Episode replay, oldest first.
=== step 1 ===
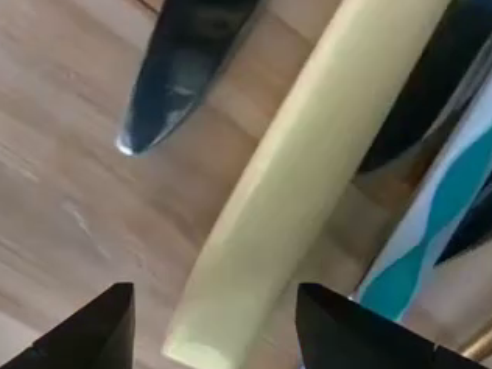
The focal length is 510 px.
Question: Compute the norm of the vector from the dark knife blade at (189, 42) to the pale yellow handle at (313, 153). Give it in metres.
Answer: approx. 0.030 m

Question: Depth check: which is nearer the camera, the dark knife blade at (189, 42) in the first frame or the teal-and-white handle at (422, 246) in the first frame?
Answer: the dark knife blade

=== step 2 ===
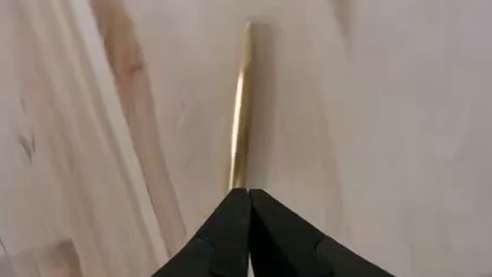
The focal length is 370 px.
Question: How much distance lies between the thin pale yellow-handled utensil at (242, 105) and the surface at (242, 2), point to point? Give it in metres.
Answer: approx. 0.044 m

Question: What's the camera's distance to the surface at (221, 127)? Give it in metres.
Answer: approx. 0.169 m

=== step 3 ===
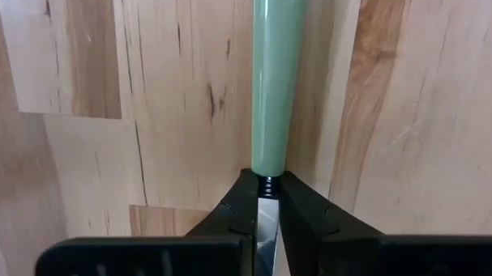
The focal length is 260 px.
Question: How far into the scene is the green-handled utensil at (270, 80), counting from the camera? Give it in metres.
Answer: approx. 0.083 m

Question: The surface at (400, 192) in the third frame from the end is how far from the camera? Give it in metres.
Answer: approx. 0.109 m

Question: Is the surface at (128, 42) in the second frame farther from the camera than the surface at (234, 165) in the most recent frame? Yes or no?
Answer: yes

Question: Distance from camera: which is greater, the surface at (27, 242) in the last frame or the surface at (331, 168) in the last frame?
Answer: the surface at (27, 242) in the last frame

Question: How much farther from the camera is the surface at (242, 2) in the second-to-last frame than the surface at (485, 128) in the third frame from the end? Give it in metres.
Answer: 0.063 m

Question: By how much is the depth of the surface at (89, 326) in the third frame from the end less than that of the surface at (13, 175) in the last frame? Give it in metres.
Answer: 0.031 m

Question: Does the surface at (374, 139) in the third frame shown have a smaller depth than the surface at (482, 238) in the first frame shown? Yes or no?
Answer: yes

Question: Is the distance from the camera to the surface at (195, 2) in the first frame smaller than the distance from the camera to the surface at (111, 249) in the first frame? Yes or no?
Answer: yes

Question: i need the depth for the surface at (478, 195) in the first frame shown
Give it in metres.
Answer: approx. 0.108 m

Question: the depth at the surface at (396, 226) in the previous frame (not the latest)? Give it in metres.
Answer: approx. 0.180 m

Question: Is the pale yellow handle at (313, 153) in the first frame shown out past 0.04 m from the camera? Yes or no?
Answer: yes

